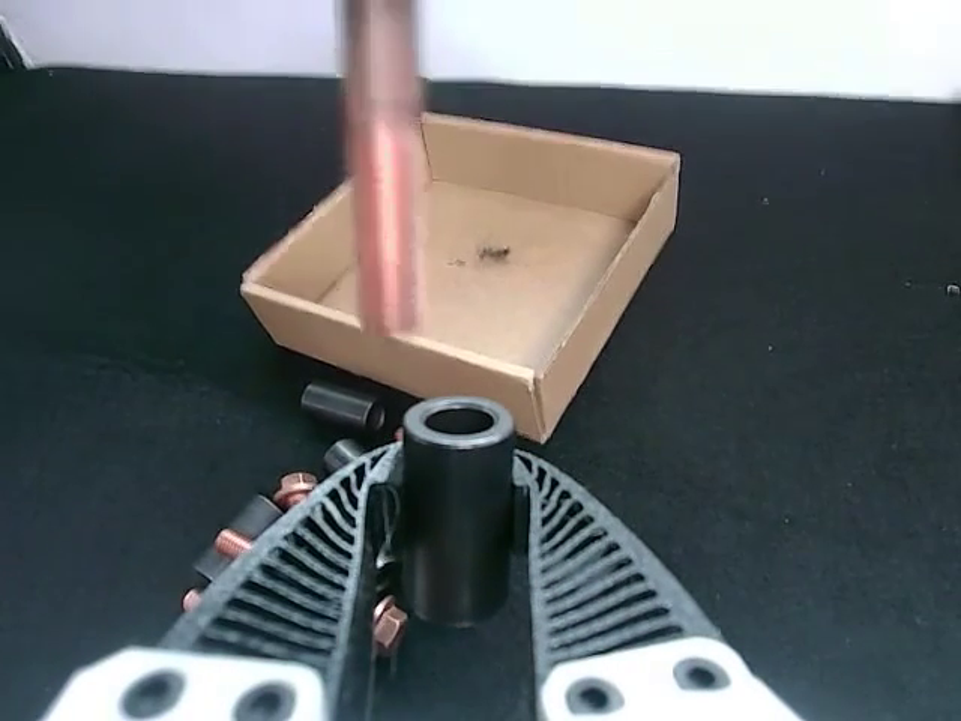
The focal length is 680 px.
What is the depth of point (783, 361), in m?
0.292
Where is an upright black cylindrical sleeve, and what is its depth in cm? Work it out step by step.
Location: (454, 526)
Endpoints: (445, 623), (465, 397)
Apparent size = √((465 − 445)² + (623 − 397)²) = 227 px
True size ≈ 4.2 cm
Depth = focal length × true size ÷ apparent size = 680 × 4.2 ÷ 227 = 12.6 cm
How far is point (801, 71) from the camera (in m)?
0.421
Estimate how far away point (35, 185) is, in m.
0.479
